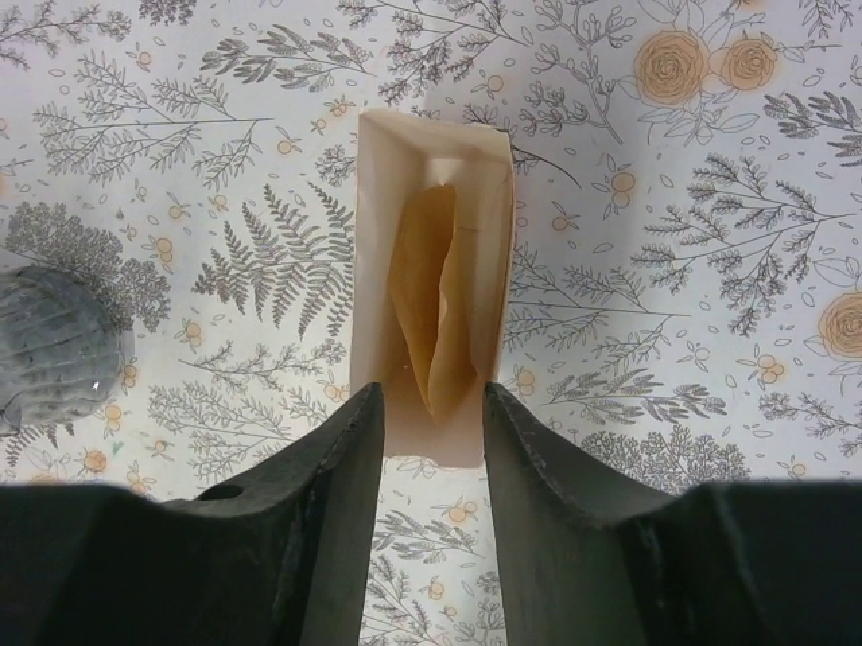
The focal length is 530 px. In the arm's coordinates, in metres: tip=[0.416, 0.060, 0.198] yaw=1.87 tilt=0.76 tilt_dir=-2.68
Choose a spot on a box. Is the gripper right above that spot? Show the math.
Box: at (465, 175)
Going straight down, the gripper lands at: (463, 345)
Error right in the picture ~ -0.006 m
Error up in the picture ~ 0.089 m
Picture right, in the arm's axes = (cos(yaw), sin(yaw)) = (cos(1.87), sin(1.87)) = (-0.295, 0.956)
Picture up, in the arm's axes = (-sin(yaw), cos(yaw)) = (-0.956, -0.295)
Move = error right * picture right + error up * picture up = -0.006 * (-0.295, 0.956) + 0.089 * (-0.956, -0.295) = (-0.083, -0.032) m
Target = tip + move = (0.416, 0.060) + (-0.083, -0.032) = (0.333, 0.028) m
Length of the move = sqrt((-0.083)**2 + (-0.032)**2) = 0.089 m
Lined up (within 0.02 m)? 0.089 >= 0.02, so no
